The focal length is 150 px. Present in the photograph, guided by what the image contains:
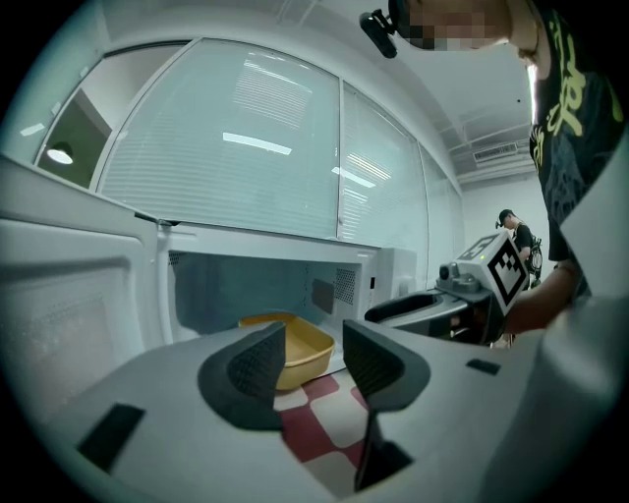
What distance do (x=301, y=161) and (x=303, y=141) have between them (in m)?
0.120

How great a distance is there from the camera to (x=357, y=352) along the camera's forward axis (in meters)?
0.085

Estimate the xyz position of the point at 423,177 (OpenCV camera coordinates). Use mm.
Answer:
(1150, -780, 1281)

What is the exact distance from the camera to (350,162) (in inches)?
30.29

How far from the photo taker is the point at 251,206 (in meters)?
0.528

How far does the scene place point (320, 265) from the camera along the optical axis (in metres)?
0.391

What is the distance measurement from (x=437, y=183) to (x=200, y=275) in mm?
2482

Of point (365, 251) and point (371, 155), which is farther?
point (371, 155)

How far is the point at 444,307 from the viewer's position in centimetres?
11.7

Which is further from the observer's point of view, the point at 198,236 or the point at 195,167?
the point at 195,167

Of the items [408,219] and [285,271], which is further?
[408,219]

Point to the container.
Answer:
(308, 355)

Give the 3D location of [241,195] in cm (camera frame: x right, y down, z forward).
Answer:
(-28.0, -21.0, 51.0)

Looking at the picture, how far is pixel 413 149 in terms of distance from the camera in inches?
48.61

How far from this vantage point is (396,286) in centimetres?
25.3

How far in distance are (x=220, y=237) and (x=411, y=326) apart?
0.712 ft

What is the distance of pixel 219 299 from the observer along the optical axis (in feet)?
1.224

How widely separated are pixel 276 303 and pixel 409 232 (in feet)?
3.667
